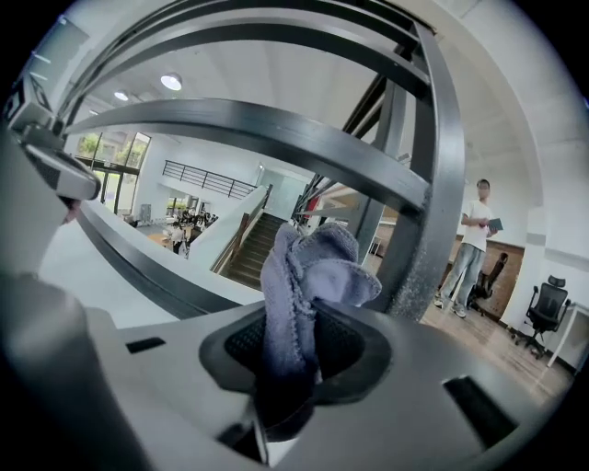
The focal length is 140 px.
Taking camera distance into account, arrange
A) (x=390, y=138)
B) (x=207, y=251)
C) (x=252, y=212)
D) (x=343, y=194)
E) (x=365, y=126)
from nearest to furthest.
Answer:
1. (x=390, y=138)
2. (x=365, y=126)
3. (x=343, y=194)
4. (x=207, y=251)
5. (x=252, y=212)

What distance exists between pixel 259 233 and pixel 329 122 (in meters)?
4.61

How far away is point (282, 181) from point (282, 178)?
16.5 centimetres

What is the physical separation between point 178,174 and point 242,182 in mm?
3786

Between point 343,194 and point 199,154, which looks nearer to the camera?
point 343,194

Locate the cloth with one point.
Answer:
(296,276)

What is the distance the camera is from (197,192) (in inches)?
230.95

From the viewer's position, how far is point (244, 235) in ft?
15.09

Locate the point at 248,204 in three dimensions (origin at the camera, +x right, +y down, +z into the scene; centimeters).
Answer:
(-149.0, -87.0, 415.2)

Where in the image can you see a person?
(472, 241)

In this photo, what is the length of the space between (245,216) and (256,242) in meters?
1.07

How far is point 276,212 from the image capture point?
25.593ft

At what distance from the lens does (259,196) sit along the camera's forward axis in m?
5.14

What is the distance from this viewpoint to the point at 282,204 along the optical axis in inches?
307.47

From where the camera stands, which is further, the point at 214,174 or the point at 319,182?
the point at 214,174

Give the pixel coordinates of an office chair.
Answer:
(548, 311)

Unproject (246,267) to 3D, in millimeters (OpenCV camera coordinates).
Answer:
(-1511, 1048, 4026)

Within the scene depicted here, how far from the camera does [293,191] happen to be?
25.612ft

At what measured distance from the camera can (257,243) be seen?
4.78 m

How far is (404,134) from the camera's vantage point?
105.56 inches
